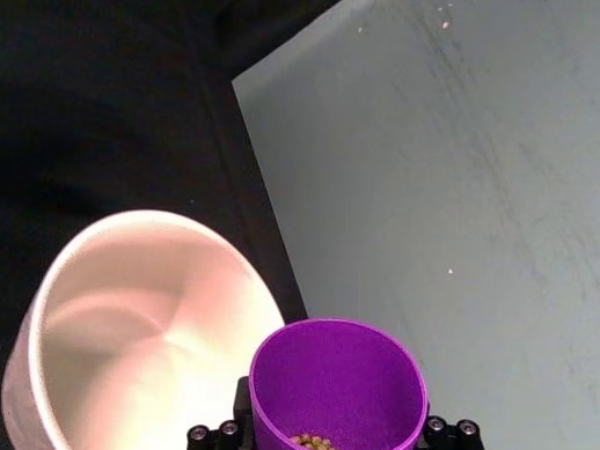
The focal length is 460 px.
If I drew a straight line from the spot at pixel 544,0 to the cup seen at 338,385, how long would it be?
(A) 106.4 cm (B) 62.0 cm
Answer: (B) 62.0 cm
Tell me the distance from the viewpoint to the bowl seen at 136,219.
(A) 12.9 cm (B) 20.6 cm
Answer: (B) 20.6 cm
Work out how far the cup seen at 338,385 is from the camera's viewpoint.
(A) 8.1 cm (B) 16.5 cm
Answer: (B) 16.5 cm
